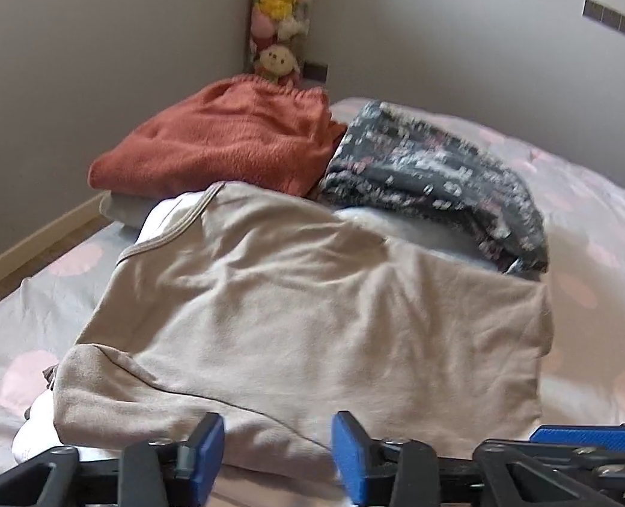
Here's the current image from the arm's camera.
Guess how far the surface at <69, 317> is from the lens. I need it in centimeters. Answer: 40.2 cm
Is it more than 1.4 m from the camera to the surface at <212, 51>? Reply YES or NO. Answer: YES
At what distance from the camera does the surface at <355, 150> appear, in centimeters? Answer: 49.9 cm
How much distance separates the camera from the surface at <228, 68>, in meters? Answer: 1.910 m
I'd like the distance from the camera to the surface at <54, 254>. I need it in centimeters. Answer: 128.0 cm
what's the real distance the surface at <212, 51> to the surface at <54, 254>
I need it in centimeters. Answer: 107.6 cm
